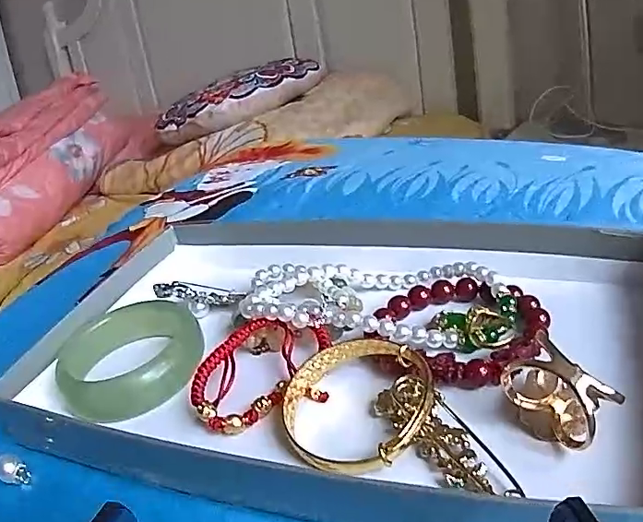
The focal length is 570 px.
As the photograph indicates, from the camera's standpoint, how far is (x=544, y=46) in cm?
106.5

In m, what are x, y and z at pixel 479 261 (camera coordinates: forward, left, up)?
(0.289, -0.082, 0.001)

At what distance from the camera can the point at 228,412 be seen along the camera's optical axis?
233 millimetres

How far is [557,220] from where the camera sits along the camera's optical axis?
34.5 centimetres

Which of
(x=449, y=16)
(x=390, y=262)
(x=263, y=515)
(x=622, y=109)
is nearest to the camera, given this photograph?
(x=263, y=515)

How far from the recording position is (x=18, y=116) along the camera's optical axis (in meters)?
1.118

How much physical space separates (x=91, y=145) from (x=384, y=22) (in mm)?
710

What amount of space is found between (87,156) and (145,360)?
1.070 meters

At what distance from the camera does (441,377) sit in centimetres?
21.8

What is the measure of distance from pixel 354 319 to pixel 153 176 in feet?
3.205

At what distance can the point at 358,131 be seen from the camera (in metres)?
1.078

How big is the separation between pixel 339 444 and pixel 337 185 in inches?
11.43

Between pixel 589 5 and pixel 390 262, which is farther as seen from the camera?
pixel 589 5

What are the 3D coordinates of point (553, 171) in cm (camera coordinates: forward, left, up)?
(42.5, -18.2, 7.7)

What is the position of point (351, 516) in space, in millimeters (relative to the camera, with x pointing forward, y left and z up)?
(162, -9, -78)

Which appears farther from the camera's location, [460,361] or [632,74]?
[632,74]

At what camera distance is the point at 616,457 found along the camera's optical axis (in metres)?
0.170

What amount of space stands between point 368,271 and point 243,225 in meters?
0.084

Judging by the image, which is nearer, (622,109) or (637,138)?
(637,138)

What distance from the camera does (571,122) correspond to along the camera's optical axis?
3.381ft

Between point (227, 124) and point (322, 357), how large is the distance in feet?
3.020

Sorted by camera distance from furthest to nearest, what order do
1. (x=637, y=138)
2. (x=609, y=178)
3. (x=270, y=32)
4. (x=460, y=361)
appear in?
(x=270, y=32)
(x=637, y=138)
(x=609, y=178)
(x=460, y=361)

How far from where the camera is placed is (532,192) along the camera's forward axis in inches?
15.43
